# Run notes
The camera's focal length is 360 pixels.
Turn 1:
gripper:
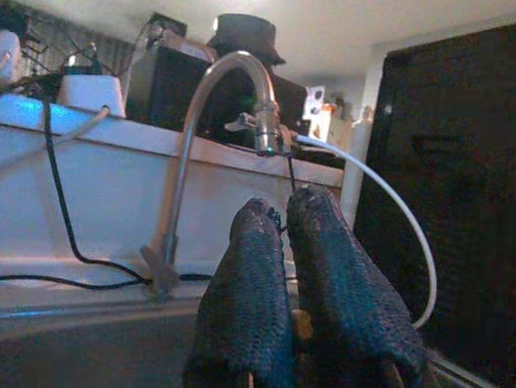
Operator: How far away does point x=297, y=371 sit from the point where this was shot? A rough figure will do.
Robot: 62 mm
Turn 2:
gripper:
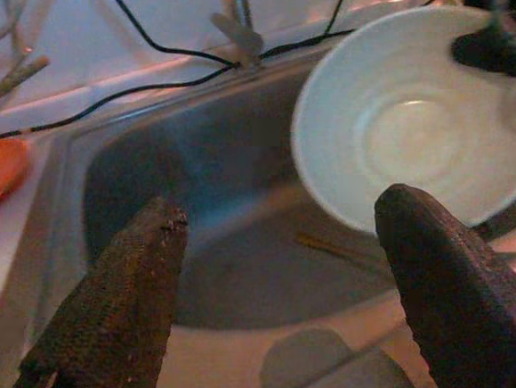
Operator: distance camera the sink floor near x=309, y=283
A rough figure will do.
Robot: 393 mm
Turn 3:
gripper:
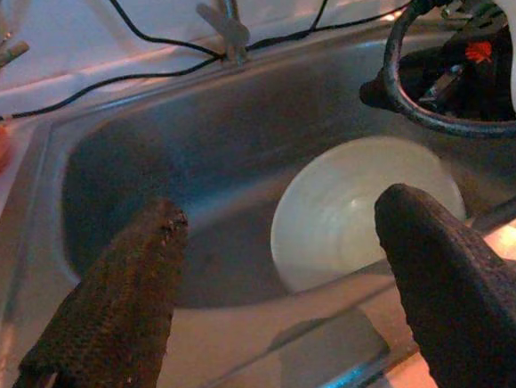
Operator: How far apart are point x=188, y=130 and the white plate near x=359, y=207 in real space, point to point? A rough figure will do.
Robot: 237 mm
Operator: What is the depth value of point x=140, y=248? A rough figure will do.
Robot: 75 mm
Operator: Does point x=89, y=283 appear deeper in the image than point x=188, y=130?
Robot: No
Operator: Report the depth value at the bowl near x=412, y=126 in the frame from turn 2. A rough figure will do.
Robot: 295 mm
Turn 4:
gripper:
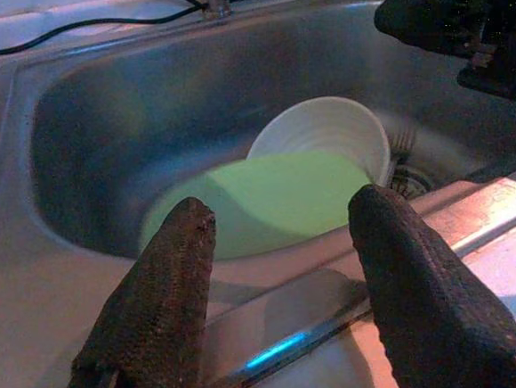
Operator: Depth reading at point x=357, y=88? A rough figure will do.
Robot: 530 mm
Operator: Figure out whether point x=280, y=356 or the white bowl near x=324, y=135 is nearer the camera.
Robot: Point x=280, y=356
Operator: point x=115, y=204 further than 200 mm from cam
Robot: Yes
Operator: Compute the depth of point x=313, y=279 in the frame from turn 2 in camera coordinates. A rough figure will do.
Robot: 397 mm
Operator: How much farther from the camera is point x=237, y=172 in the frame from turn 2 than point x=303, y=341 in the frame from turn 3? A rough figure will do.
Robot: 365 mm
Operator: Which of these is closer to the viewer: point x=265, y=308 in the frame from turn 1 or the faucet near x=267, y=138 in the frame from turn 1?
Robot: Point x=265, y=308 in the frame from turn 1
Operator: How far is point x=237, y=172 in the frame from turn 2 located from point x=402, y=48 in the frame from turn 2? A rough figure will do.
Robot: 263 mm
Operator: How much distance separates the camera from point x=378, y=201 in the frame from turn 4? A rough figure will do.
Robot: 90 mm
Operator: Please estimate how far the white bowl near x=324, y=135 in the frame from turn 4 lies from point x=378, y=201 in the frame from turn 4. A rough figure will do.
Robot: 333 mm
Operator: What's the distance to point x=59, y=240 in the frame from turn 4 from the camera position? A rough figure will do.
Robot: 155 mm
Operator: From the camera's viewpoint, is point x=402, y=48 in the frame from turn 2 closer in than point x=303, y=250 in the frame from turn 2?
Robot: Yes
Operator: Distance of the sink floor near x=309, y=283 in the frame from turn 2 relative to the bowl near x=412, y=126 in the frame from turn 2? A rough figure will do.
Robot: 195 mm
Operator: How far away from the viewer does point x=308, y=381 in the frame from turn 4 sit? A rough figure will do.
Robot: 96 mm
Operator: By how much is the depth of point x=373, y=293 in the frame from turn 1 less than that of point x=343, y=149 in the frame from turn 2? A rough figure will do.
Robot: 243 mm
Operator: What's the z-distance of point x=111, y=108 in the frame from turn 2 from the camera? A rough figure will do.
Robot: 468 mm
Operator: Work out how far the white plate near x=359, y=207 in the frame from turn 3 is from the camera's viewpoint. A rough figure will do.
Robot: 329 mm
